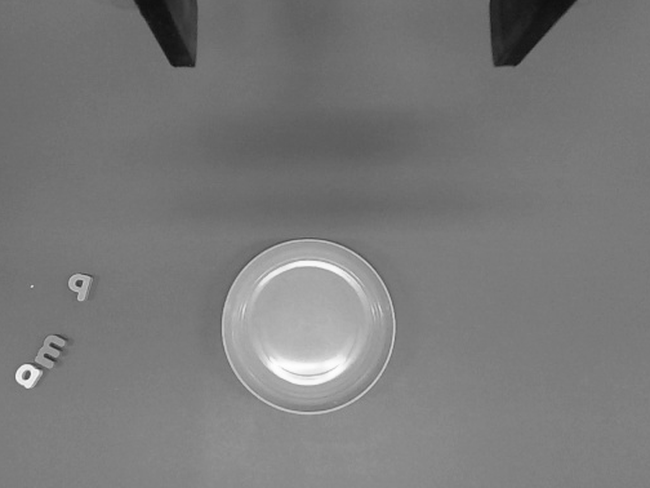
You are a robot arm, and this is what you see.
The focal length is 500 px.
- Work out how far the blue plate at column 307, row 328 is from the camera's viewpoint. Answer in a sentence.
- I'd estimate 0.586 metres.
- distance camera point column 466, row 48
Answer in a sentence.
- Its depth is about 0.664 metres.
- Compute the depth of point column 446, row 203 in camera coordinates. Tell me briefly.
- Somewhere near 0.624 metres.
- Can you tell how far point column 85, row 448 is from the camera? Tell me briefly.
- Around 0.560 metres.
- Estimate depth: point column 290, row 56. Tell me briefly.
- Somewhere near 0.656 metres.
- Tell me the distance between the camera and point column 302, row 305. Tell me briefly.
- 0.590 metres, roughly.
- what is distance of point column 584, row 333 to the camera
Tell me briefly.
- Close to 0.597 metres.
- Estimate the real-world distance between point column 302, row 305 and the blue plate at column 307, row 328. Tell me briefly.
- 0.028 metres or so.
